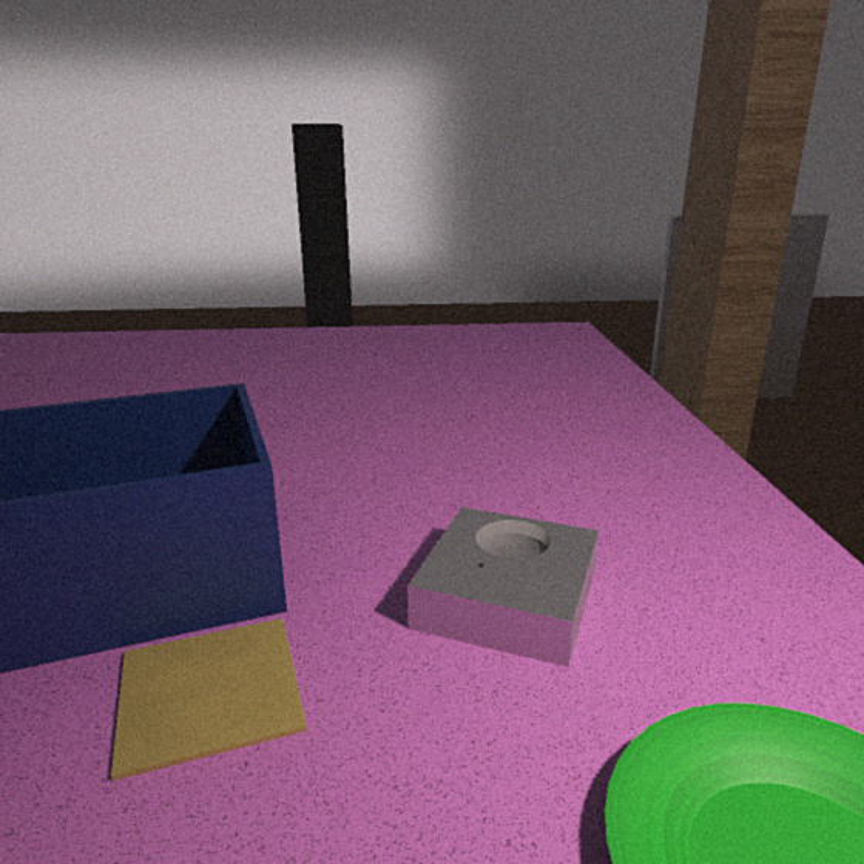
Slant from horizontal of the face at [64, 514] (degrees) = 90
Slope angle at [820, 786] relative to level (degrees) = 25
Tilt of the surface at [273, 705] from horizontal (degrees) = 0
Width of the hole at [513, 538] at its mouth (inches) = 2
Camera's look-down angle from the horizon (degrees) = 23
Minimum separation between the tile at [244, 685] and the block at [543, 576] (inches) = 3
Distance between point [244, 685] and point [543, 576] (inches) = 7
